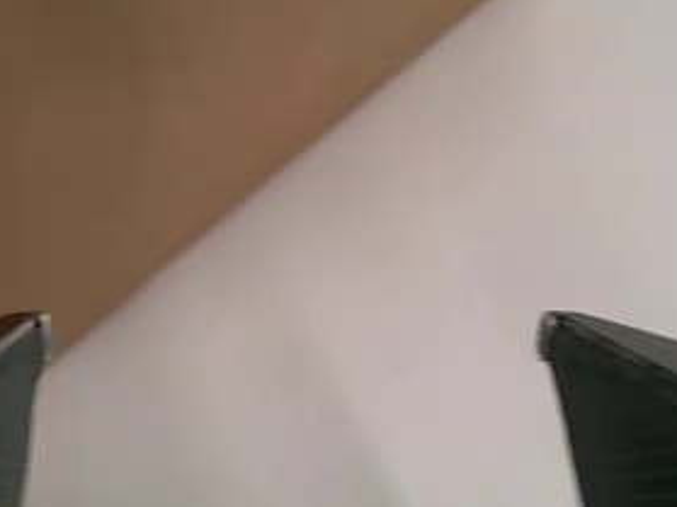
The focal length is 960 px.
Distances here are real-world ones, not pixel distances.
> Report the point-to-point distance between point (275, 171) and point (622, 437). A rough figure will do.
approximately 147 mm
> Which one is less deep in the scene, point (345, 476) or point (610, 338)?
point (610, 338)
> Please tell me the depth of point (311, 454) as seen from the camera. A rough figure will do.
approximately 182 mm
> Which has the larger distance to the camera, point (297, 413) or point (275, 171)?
point (275, 171)
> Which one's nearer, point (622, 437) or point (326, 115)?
point (622, 437)
